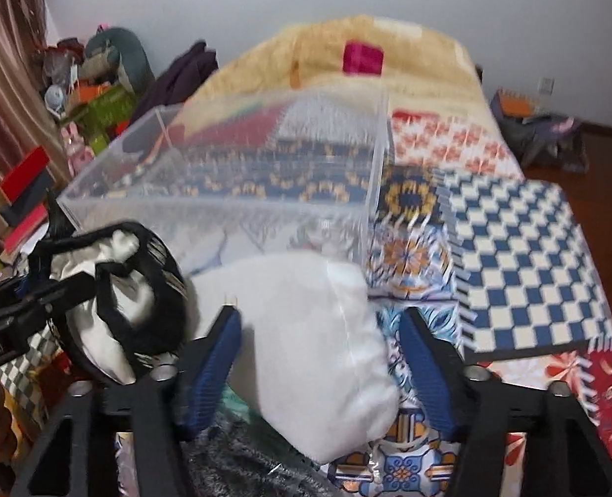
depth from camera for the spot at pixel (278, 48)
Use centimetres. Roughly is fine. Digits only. 60
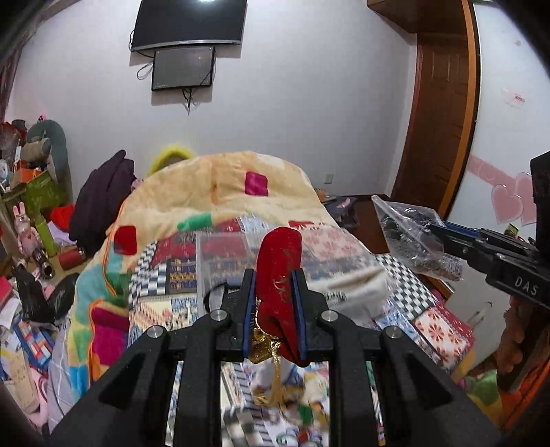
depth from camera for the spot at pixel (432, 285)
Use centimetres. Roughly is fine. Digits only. 107
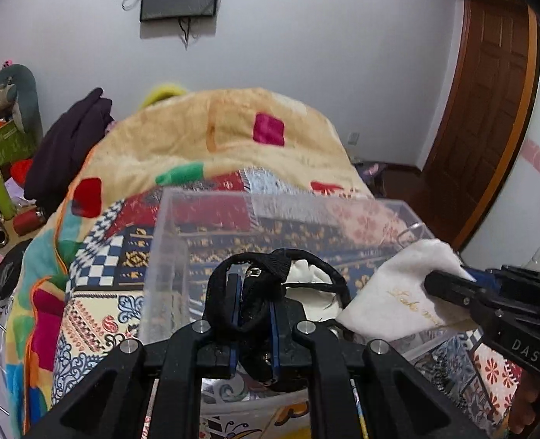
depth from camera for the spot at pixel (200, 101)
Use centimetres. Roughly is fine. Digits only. 54
